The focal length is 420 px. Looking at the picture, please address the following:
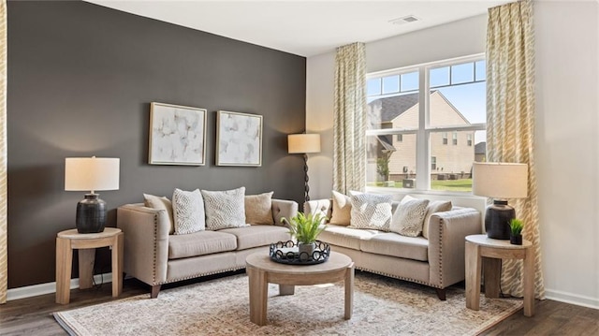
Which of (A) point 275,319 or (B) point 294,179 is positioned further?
(B) point 294,179

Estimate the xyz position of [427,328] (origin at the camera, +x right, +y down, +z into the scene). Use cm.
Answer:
(95, 119, 311)

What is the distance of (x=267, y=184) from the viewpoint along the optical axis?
19.1 ft

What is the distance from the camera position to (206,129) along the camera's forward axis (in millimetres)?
5105

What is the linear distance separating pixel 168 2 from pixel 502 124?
11.5 ft

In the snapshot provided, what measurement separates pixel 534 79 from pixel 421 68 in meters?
1.35

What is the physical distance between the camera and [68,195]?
4078 mm

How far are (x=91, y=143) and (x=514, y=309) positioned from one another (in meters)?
4.22

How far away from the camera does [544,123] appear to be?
12.9ft

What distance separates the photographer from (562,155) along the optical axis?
12.6 feet

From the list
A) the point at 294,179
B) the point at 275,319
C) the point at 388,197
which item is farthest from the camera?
the point at 294,179

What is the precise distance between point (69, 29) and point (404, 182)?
4010 mm

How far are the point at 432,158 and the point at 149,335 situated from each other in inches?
140

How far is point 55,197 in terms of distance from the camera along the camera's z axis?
4.00 metres

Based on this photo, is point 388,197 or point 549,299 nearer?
point 549,299

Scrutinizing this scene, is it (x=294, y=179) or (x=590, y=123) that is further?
(x=294, y=179)

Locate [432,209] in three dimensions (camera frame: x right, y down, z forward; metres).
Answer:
(1.37, 0.42, 4.33)

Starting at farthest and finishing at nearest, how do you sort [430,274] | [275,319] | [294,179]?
[294,179] → [430,274] → [275,319]

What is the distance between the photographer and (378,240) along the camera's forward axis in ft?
13.8

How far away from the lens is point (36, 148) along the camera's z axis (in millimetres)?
3883

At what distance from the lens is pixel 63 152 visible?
404cm

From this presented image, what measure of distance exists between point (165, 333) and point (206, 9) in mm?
3154

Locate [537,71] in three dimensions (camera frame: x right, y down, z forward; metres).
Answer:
(2.26, -0.92, 3.99)
